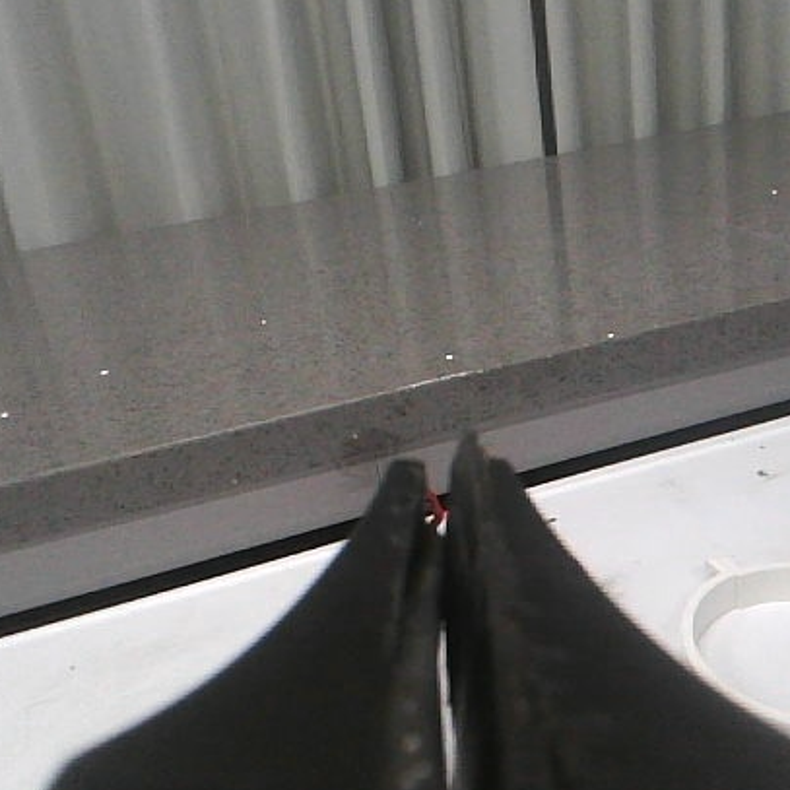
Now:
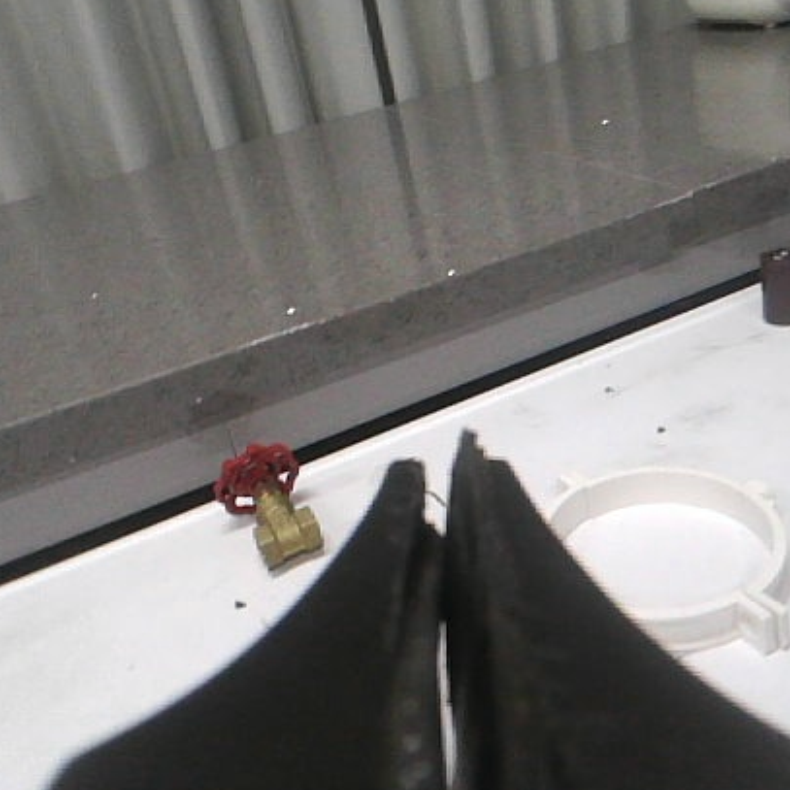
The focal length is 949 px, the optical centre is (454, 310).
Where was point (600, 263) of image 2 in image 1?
[763, 340]
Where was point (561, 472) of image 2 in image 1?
[710, 556]
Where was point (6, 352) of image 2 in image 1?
[182, 368]
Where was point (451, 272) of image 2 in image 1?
[610, 335]
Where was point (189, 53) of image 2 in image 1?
[364, 92]
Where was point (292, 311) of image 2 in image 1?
[450, 358]
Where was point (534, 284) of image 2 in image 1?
[693, 355]
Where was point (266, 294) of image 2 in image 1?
[425, 337]
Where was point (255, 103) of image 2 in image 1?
[420, 144]
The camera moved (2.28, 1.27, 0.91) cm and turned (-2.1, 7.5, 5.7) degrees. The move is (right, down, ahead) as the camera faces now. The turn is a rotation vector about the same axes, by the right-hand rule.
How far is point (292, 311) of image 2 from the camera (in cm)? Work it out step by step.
In image 1: (450, 358)
Lens distortion: small
Without the rotation = (450, 358) rotated by (2.1, -7.5, -5.7) degrees = (328, 330)
Parallax in x = 328 - 292 = 36 px
Pixels from centre = 328 - 454 = -126 px
Depth = (focal length * move right - pixels from centre * move ahead) / parallax = (949 * 2.28 - (-126) * 0.91) / 36 = (2163.72 - (-114.66)) / 36 = 2278.38 / 36 = 63.3 cm
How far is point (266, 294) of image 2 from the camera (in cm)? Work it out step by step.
In image 1: (425, 337)
Lens distortion: small
Without the rotation = (425, 337) rotated by (2.1, -7.5, -5.7) degrees = (301, 311)
Parallax in x = 301 - 266 = 35 px
Pixels from centre = 301 - 454 = -153 px
Depth = (focal length * move right - pixels from centre * move ahead) / parallax = (949 * 2.28 - (-153) * 0.91) / 35 = (2163.72 - (-139.23)) / 35 = 2302.95 / 35 = 65.8 cm
